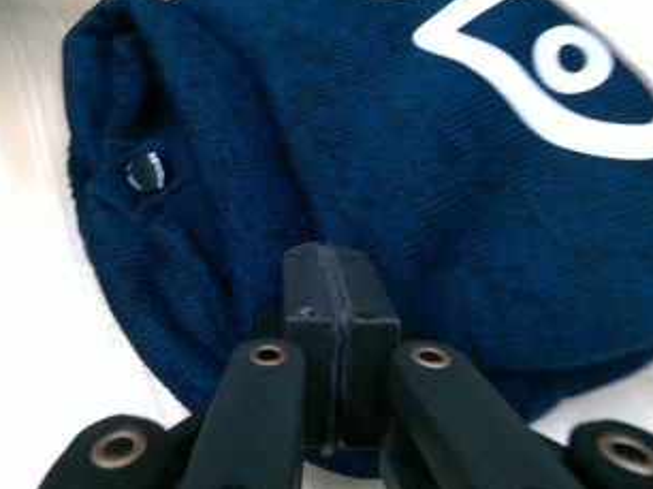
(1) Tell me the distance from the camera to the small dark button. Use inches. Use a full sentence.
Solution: The distance from the camera to the small dark button comes out to 5.5 in.
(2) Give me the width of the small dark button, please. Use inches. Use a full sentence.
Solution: The small dark button measures 0.5 in across.
